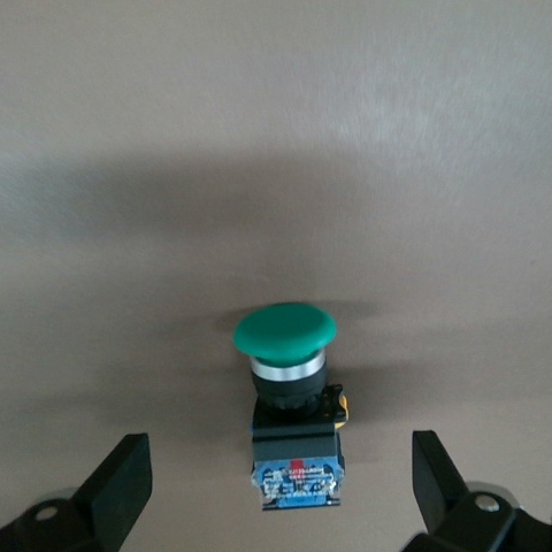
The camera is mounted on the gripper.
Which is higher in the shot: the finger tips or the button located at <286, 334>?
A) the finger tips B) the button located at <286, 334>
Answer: B) the button located at <286, 334>
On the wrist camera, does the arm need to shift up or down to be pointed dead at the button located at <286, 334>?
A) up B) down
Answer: A) up
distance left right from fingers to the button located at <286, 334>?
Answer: right 0.002 metres
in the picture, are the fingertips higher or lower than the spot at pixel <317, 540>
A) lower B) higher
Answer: B) higher
